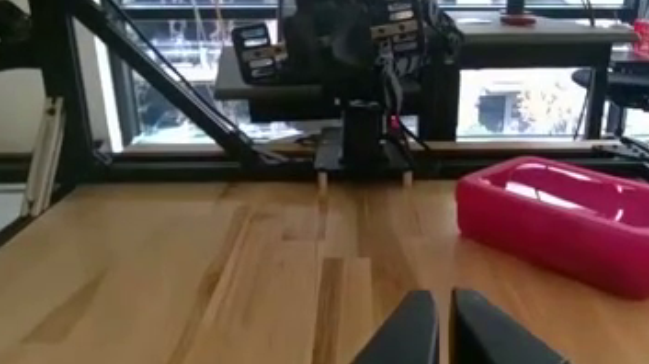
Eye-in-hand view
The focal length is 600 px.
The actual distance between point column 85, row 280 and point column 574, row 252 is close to 42 centimetres.
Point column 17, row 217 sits 67 centimetres from the camera.
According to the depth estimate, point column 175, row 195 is 73 centimetres from the camera.
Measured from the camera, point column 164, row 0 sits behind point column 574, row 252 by 320 centimetres.
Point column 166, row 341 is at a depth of 44 centimetres.
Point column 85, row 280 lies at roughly 53 centimetres from the camera.
